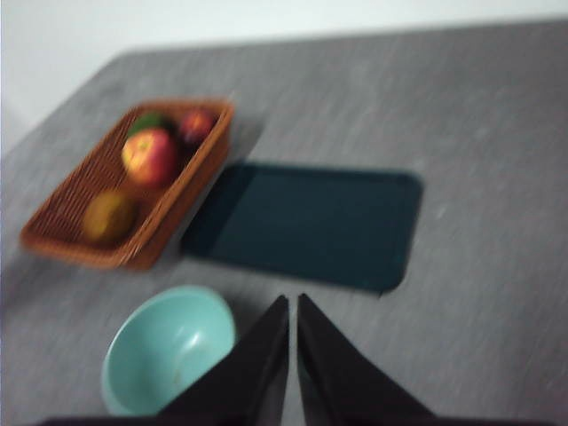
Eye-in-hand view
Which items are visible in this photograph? A basket holding fruit, a dark rectangular tray, a bowl and part of a black gripper are visible.
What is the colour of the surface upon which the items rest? Grey
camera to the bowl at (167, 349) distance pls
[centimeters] 39.3 centimetres
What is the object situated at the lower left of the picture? It is a bowl.
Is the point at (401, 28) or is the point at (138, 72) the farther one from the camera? The point at (138, 72)
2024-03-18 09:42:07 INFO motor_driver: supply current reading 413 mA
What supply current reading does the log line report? 413 mA
